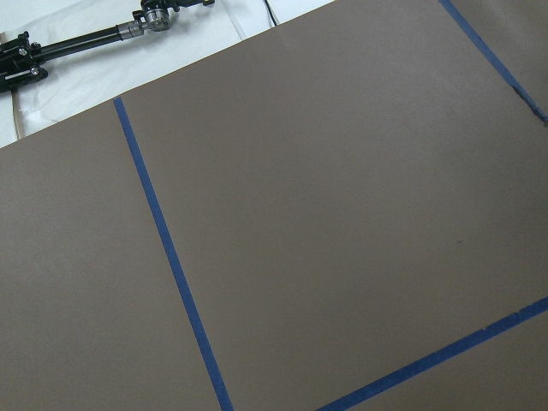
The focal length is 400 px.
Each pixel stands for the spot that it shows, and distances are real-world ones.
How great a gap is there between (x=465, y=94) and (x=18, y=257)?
1.671 ft

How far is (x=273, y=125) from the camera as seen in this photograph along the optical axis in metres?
0.442

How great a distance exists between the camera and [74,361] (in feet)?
1.249

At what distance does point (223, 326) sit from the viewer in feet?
1.237

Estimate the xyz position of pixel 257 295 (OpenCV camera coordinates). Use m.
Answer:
(-0.016, 0.085, 0.383)

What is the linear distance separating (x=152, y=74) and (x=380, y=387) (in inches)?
20.52

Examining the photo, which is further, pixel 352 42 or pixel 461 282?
pixel 352 42

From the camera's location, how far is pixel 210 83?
0.470m

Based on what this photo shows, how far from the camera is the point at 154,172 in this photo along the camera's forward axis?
439 millimetres

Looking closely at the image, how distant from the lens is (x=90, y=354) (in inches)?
15.01

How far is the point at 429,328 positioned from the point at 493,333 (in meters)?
0.054

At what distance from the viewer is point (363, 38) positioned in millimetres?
467

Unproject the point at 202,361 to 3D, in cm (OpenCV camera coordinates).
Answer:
(-6.6, 14.2, 36.8)

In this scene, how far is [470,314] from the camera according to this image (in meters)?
0.356

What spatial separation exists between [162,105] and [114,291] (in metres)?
0.217

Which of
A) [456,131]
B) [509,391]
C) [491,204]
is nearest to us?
[509,391]

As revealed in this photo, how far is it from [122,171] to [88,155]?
50mm

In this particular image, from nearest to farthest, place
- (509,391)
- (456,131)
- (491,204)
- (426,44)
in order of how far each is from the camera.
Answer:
(509,391) → (491,204) → (456,131) → (426,44)

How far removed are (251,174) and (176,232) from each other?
9.9 centimetres

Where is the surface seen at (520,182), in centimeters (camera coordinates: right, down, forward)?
(24.1, -2.5, 39.0)

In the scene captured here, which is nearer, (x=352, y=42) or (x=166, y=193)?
(x=166, y=193)

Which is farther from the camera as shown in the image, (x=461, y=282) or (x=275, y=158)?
(x=275, y=158)

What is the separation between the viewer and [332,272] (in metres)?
0.382
